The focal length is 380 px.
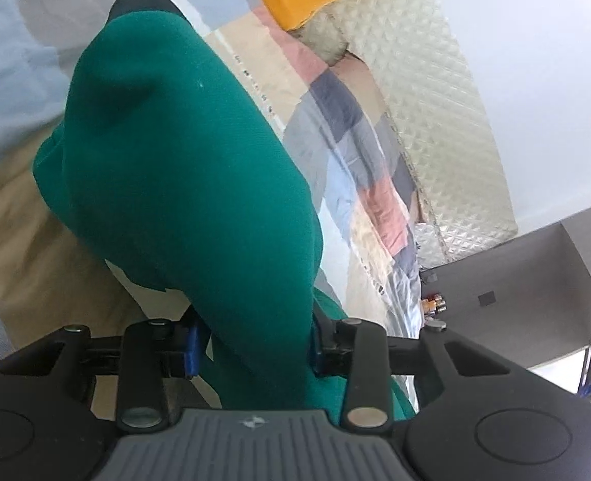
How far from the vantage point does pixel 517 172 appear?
1431 millimetres

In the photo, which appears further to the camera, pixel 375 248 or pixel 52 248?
pixel 375 248

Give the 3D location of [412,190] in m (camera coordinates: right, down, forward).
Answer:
(0.454, -0.185, 1.433)

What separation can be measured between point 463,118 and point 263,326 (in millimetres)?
1431

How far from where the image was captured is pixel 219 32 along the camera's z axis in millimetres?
646

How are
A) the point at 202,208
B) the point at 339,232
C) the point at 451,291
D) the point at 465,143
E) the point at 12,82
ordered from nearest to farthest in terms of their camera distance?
1. the point at 202,208
2. the point at 12,82
3. the point at 339,232
4. the point at 465,143
5. the point at 451,291

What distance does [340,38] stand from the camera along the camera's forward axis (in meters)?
1.170

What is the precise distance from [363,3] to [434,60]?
317mm

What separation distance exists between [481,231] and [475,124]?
492mm

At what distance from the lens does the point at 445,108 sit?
128.0 cm

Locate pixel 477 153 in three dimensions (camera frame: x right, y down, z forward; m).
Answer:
(0.724, -0.326, 1.365)

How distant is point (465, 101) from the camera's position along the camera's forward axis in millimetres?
1260

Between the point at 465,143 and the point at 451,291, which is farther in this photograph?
the point at 451,291

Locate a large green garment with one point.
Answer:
(184,169)

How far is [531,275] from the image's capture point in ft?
5.458

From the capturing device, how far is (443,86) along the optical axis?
1236 millimetres

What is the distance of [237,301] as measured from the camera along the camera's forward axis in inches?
3.96

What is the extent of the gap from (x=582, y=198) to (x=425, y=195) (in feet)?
2.761

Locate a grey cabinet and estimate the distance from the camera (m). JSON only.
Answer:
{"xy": [563, 281], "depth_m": 1.602}
